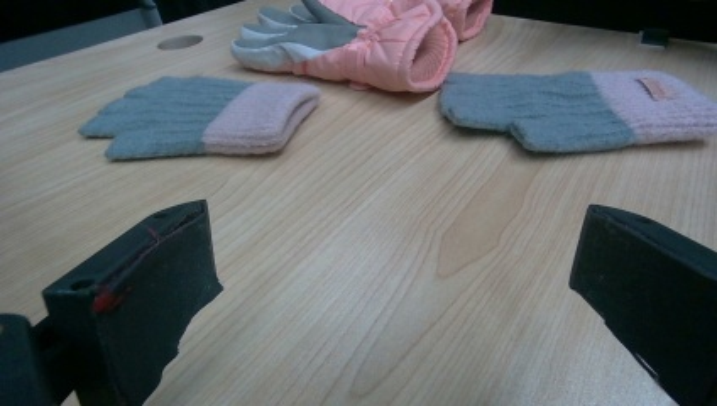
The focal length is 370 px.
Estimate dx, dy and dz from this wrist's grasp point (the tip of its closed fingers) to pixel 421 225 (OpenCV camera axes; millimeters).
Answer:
(21, 3, 63)

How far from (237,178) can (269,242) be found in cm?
5.8

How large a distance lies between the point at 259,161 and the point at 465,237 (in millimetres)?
129

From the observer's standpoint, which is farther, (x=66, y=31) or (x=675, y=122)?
(x=66, y=31)

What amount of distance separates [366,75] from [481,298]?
0.19 m

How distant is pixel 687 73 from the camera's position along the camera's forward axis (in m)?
0.29

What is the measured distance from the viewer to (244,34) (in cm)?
34.3

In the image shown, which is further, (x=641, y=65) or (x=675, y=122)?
(x=641, y=65)

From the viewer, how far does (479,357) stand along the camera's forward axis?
0.13 metres

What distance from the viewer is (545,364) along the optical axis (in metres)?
0.12

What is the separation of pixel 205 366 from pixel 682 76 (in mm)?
378

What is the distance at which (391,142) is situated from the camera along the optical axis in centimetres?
23.2

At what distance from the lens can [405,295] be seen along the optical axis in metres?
0.15

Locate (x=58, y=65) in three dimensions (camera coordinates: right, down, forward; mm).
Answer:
(-309, -142, 375)

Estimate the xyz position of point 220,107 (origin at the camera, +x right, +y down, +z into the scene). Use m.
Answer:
(-0.096, -0.066, 0.253)

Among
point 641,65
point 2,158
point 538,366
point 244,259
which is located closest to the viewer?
point 538,366

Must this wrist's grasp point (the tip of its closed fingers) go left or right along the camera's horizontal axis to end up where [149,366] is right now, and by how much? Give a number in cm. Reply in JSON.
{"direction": "left", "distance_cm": 4.8}

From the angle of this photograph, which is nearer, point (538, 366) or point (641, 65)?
point (538, 366)

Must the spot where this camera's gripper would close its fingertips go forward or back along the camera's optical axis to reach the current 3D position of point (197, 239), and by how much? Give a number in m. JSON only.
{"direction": "back", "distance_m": 0.033}

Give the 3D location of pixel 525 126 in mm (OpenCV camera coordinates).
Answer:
(99, -46, 218)

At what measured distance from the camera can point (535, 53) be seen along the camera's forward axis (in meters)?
0.33

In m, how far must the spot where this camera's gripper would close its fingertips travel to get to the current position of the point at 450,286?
0.05

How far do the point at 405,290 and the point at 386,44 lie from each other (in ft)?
0.59

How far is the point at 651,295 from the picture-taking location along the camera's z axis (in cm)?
7.0

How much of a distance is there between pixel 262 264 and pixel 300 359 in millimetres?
49

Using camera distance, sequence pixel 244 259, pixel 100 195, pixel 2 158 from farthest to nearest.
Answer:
pixel 2 158, pixel 100 195, pixel 244 259

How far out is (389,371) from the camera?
125 millimetres
